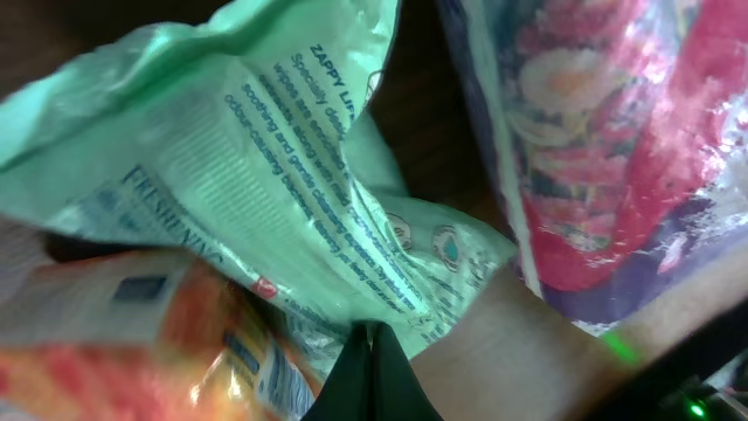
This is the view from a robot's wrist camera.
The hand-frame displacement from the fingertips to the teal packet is 35 mm left, 53 mm up and 3 mm back.
